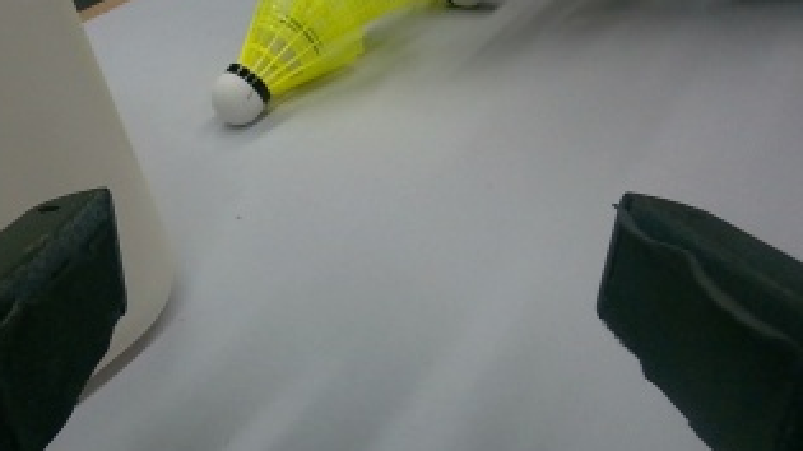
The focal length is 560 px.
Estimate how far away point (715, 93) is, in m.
0.25
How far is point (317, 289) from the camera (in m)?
0.20
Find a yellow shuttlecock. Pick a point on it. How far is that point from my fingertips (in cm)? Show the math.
Where the fingertips would meet: at (348, 216), depth ≈ 10.8 cm
Yellow shuttlecock: at (307, 29), depth ≈ 27.8 cm
Forward = object depth − fingertip depth = 27.8 − 10.8 = 17.0 cm
Right of the fingertips ≈ -1.3 cm
Down from the fingertips ≈ -10.2 cm
Total distance = √(forward² + right² + down²) = √(17.0² + (-1.3)² + (-10.2)²) = 19.9 cm
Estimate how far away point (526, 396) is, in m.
0.15
